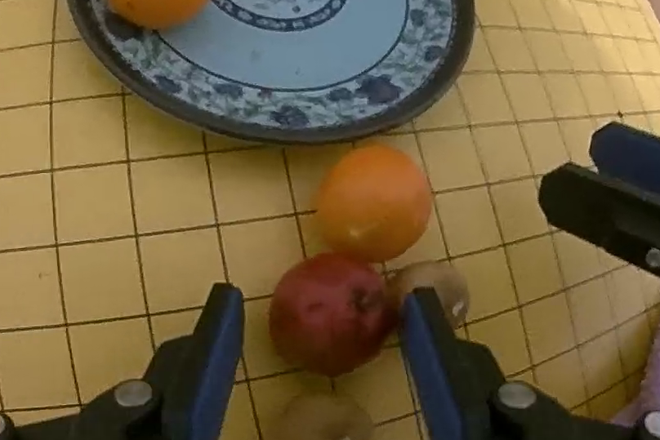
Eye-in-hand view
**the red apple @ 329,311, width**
Best guess: 30 millimeters.

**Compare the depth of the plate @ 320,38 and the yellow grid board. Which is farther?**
The plate, it's more distant.

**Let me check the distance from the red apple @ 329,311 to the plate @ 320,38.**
94 millimeters

